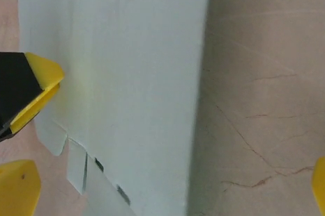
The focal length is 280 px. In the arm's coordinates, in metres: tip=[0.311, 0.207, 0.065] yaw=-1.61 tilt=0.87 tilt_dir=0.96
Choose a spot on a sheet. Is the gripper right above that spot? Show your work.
Sheet: pixel (132, 75)
Where the gripper would land: (252, 140)
Error right in the image ≈ -0.080 m
Error up in the image ≈ 0.029 m
Image right, in the arm's axes = (cos(yaw), sin(yaw)) = (cos(-1.61), sin(-1.61)) = (-0.039, -0.999)
Image up, in the arm's axes = (-sin(yaw), cos(yaw)) = (0.999, -0.039)
Move = error right × image right + error up × image up = -0.080 × (-0.039, -0.999) + 0.029 × (0.999, -0.039) = (0.032, 0.079) m
Target = tip + move = (0.311, 0.207) + (0.032, 0.079) = (0.343, 0.286) m
Distance to move = √(0.032² + 0.079²) = 0.085 m
Lined up (within 0.02 m)? 0.085 ≥ 0.02, so no
